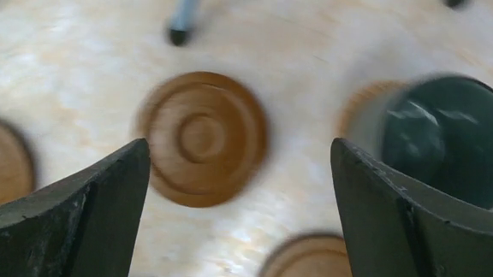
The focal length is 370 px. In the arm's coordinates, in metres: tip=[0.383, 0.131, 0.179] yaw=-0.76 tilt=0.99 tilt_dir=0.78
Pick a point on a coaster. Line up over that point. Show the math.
Coaster: at (203, 123)
Spot straight below the gripper: (233, 144)
Gap right in the image: about -0.025 m
Gap up in the image: about 0.018 m
Image right, in the arm's axes = (cos(yaw), sin(yaw)) = (cos(-0.76), sin(-0.76)) = (0.725, -0.689)
Image up, in the arm's axes = (-sin(yaw), cos(yaw)) = (0.689, 0.725)
Move = gap right * image right + gap up * image up = -0.025 * (0.725, -0.689) + 0.018 * (0.689, 0.725) = (-0.006, 0.030) m
Target = tip + move = (0.383, 0.131) + (-0.006, 0.030) = (0.377, 0.161) m
Distance to move = sqrt((-0.006)^2 + 0.030^2) = 0.031 m
Lined up before the move (within 0.02 m)? 0.031 >= 0.02, so no
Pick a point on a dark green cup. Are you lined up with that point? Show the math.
Dark green cup: at (437, 127)
Spot straight below the gripper: (233, 144)
Gap right in the image: about 0.165 m
Gap up in the image: about 0.015 m
Image right, in the arm's axes = (cos(yaw), sin(yaw)) = (cos(-0.76), sin(-0.76)) = (0.725, -0.689)
Image up, in the arm's axes = (-sin(yaw), cos(yaw)) = (0.689, 0.725)
Move = gap right * image right + gap up * image up = 0.165 * (0.725, -0.689) + 0.015 * (0.689, 0.725) = (0.130, -0.103) m
Target = tip + move = (0.383, 0.131) + (0.130, -0.103) = (0.513, 0.028) m
Distance to move = sqrt(0.130^2 + (-0.103)^2) = 0.166 m
Lined up (within 0.02 m)? 0.166 >= 0.02, so no
